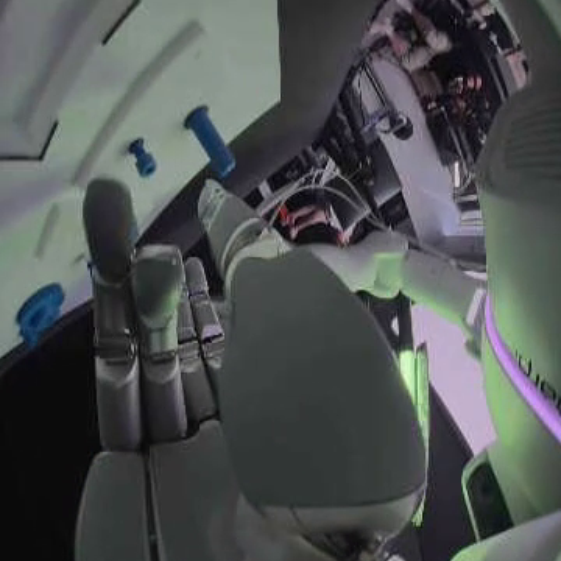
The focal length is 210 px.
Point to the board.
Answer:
(42,220)

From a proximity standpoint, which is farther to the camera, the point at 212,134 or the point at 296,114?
the point at 296,114

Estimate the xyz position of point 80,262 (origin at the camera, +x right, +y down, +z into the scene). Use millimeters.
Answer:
(-221, -20, 166)

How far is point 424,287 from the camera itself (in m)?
0.413

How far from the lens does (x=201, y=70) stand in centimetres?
10.7

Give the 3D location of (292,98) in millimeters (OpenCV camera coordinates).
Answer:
(20, -198, 250)

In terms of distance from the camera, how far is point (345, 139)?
0.554m

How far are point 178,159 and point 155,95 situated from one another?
91mm

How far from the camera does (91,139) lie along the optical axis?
0.080 metres

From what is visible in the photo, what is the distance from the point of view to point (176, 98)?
0.110 m

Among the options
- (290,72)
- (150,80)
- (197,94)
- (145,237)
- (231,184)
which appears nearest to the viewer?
(150,80)

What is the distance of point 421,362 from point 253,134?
0.600m

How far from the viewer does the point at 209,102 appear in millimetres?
142

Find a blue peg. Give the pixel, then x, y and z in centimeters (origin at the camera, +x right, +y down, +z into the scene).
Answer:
[211, 137], at (-5.0, -8.6, 13.9)

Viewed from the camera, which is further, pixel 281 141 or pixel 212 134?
pixel 281 141

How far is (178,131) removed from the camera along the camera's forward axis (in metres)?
0.141

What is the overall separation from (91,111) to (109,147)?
29 millimetres

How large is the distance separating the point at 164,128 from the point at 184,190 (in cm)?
15.1

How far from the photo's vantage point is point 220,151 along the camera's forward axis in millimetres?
143
